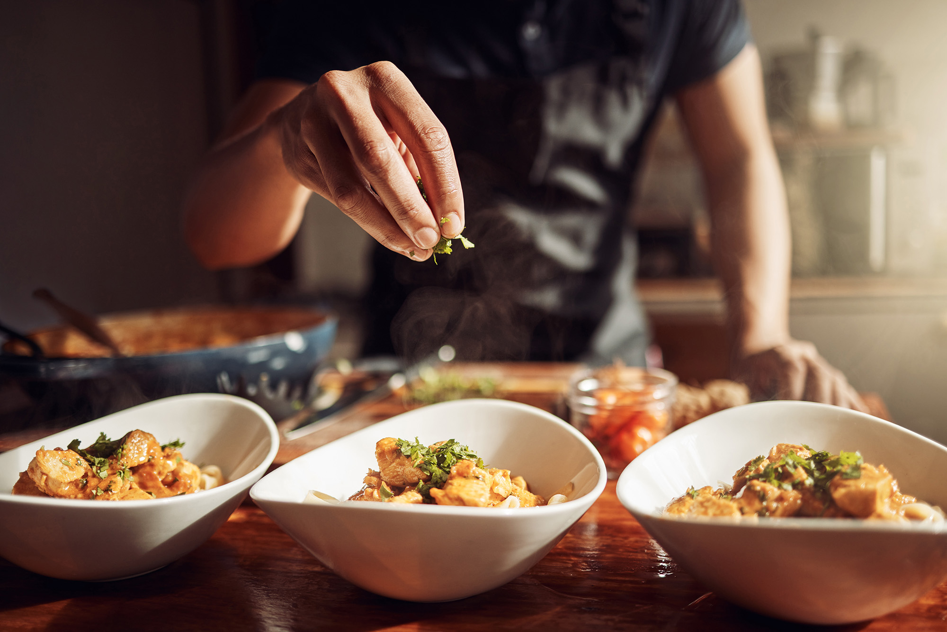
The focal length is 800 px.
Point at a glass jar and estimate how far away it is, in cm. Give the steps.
Position in the image: (622, 410)
Edges: (569, 419), (673, 401)
Span in pixels = √((673 - 569)² + (419 - 401)²) = 106 px
True span ≈ 8.7 cm
Depth = focal length · true span / span in pixels = 800 · 8.7 / 106 = 65.7 cm
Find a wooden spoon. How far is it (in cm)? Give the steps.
Position in the image: (78, 320)
Edges: (35, 290), (124, 354)
Span in pixels = √((124 - 35)² + (354 - 290)²) = 110 px
True span ≈ 10.2 cm
Depth = focal length · true span / span in pixels = 800 · 10.2 / 110 = 74.2 cm
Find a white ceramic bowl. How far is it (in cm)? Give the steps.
Position in the image: (437, 530)
Edges: (284, 528), (605, 474)
Span in pixels = √((605 - 284)² + (528 - 474)²) = 326 px
True span ≈ 17.9 cm
Depth = focal length · true span / span in pixels = 800 · 17.9 / 326 = 43.9 cm
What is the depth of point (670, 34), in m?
1.01
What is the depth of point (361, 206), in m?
0.50
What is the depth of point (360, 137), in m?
0.48
